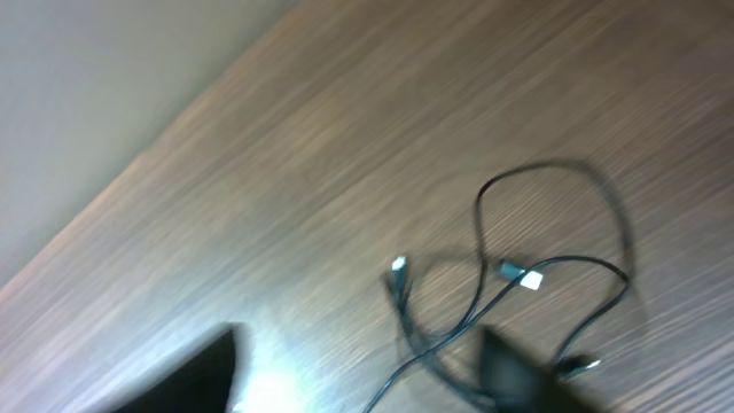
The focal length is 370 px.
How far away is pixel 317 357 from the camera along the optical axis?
0.34 meters

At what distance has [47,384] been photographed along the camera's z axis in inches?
17.96

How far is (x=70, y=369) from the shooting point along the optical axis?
1.471ft

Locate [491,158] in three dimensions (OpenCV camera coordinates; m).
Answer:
(0.110, -0.040, 0.321)

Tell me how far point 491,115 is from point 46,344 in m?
0.60

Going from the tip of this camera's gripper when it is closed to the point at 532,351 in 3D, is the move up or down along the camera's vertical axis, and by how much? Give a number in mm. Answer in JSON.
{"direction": "down", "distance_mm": 74}

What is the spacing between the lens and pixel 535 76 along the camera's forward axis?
0.32m

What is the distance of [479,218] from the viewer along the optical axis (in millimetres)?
313

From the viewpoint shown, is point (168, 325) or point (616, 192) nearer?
point (616, 192)

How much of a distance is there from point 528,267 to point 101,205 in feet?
1.74

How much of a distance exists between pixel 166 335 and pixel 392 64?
1.243 feet

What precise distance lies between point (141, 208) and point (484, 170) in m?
0.41

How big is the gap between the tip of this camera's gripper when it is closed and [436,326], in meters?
0.23

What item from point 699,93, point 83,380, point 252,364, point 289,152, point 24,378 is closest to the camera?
point 699,93

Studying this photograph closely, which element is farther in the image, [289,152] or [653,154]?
[289,152]

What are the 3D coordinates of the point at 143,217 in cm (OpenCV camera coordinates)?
(-27.6, 1.5, 46.4)

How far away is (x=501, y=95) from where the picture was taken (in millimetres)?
331

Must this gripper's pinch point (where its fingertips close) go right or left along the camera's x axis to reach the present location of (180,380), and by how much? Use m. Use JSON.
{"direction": "left", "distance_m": 0.032}

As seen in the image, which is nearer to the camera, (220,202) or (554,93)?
(554,93)

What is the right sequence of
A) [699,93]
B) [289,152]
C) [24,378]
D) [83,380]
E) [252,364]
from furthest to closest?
[24,378], [83,380], [289,152], [252,364], [699,93]

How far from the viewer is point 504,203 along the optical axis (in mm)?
309

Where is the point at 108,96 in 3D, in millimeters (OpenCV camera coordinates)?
(-299, -127, 432)

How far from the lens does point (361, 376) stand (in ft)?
1.04

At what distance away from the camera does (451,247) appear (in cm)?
31.6

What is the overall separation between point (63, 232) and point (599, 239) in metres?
0.64

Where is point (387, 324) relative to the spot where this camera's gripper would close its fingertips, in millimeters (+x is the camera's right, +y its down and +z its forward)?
(20, 67, 226)

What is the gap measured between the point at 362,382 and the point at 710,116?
1.104 feet
